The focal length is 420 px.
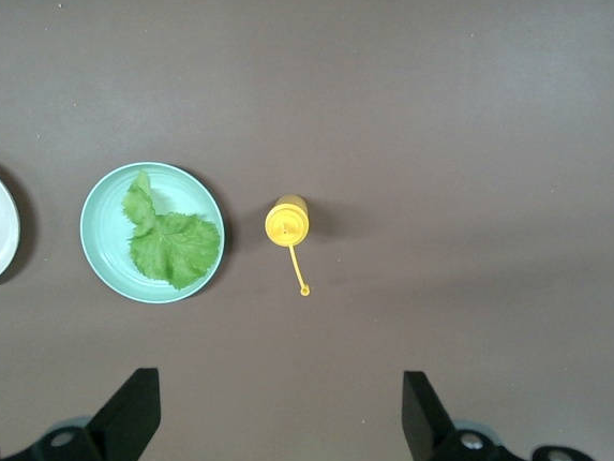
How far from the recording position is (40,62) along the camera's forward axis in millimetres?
552

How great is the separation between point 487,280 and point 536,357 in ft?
0.501

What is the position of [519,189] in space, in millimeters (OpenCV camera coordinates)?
(302, -59, 583)

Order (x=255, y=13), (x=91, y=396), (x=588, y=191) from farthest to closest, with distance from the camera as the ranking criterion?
(x=91, y=396) → (x=588, y=191) → (x=255, y=13)

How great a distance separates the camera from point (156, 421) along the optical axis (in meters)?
0.147

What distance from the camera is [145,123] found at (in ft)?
1.861

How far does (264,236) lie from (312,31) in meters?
0.284

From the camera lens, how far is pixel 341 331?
0.625 m

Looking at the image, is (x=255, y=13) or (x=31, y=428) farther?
(x=31, y=428)

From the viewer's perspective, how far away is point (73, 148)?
574 mm

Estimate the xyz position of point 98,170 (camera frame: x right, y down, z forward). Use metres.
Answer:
(-0.292, -0.083, 0.580)

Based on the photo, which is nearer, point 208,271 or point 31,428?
point 208,271

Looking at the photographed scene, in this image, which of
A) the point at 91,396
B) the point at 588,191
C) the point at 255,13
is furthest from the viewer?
the point at 91,396

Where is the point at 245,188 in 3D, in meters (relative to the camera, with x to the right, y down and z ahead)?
(-0.086, -0.059, 0.584)

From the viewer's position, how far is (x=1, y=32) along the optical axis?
545 mm

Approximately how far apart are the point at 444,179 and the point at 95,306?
1.777ft

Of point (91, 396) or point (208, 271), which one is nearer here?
point (208, 271)

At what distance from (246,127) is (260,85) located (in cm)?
5.8

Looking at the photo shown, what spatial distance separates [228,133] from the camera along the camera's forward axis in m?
0.569

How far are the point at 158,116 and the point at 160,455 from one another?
53.0 cm

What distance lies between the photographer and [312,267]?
60.6cm

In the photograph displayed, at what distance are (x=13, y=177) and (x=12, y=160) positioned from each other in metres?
0.024

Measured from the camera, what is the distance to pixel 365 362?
0.635 metres
